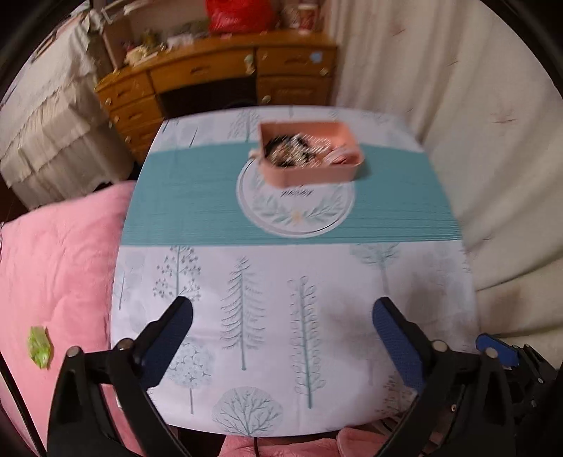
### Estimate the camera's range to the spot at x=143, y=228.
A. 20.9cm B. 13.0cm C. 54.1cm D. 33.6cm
D. 33.6cm

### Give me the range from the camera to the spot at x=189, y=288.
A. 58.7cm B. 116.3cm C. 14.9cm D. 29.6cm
D. 29.6cm

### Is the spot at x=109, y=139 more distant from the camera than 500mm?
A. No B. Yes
B. Yes

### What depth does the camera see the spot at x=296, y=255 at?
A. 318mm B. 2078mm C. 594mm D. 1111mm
A. 318mm

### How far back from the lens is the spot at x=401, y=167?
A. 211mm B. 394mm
B. 394mm

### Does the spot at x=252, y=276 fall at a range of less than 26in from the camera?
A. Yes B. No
A. Yes

